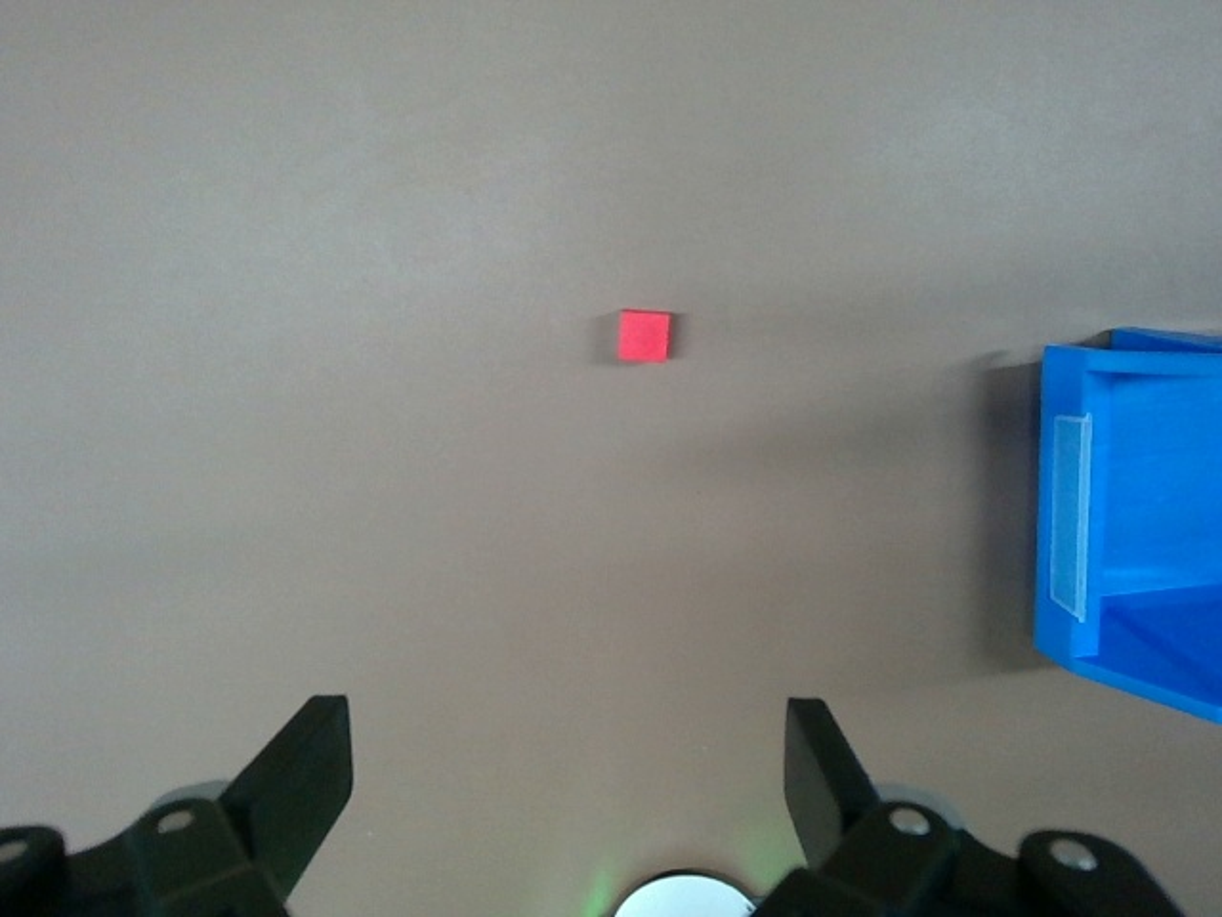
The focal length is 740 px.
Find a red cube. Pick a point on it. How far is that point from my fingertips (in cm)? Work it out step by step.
Where the fingertips would meet: at (570, 746), depth ≈ 16.4 cm
Red cube: at (642, 329), depth ≈ 53.9 cm
Ahead = object depth − fingertip depth = 53.9 − 16.4 = 37.5 cm
Right of the fingertips ≈ 2.9 cm
Down from the fingertips ≈ -16.2 cm
Distance = √(ahead² + right² + down²) = √(37.5² + 2.9² + (-16.2)²) = 41.0 cm
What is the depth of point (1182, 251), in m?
0.538
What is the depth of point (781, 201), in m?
0.541
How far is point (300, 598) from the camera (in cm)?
62.2
